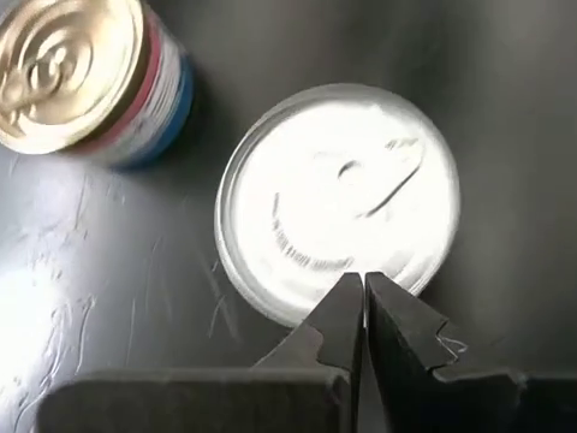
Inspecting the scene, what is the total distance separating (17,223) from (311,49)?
18.3 cm

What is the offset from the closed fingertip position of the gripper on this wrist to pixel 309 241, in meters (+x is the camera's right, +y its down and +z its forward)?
(-0.014, -0.012, 0.017)

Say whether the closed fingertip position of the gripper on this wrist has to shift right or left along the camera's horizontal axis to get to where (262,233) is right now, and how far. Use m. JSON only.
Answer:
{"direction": "left", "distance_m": 0.030}

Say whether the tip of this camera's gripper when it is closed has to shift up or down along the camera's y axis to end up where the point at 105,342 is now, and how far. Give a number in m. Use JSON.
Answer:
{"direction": "down", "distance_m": 0.040}

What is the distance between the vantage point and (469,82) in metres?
0.156

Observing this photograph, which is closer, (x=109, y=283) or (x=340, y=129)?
(x=340, y=129)

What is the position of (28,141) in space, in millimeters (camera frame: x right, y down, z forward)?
(-107, -31, 172)

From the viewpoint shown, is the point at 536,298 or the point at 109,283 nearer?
the point at 536,298

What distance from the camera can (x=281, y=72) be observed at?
0.188 m

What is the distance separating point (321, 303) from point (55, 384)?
0.178m

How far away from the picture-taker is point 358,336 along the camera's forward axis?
0.226 feet

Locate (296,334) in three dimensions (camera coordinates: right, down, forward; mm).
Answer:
(2, 21, 68)

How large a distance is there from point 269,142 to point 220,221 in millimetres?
32

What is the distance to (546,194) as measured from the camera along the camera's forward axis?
139mm

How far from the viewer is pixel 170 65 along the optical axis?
184 mm

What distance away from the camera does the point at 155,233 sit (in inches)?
7.68

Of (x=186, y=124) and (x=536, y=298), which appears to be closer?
(x=536, y=298)

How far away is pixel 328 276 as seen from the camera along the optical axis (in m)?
0.122

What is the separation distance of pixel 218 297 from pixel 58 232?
10.1cm

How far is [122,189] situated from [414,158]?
0.151 metres

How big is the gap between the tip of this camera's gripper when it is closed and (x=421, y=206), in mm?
32

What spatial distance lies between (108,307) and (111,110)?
0.309ft

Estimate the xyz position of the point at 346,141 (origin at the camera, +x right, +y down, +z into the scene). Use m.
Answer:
(0.019, -0.025, 0.127)

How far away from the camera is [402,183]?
12.0cm

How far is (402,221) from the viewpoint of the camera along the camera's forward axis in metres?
0.118

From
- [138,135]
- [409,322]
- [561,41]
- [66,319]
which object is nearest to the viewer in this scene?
[409,322]

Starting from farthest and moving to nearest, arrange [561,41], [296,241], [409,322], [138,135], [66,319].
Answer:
1. [66,319]
2. [138,135]
3. [561,41]
4. [296,241]
5. [409,322]
